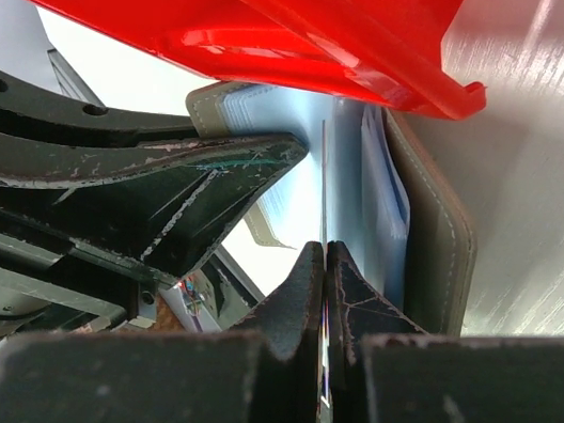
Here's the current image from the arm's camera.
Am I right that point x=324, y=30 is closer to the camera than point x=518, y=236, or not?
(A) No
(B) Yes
B
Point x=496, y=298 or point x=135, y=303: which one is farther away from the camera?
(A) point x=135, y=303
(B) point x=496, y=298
A
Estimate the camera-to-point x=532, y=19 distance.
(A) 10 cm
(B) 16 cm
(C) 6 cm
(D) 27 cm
A
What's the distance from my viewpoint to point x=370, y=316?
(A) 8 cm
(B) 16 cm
A
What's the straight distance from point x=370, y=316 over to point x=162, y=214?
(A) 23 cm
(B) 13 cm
B
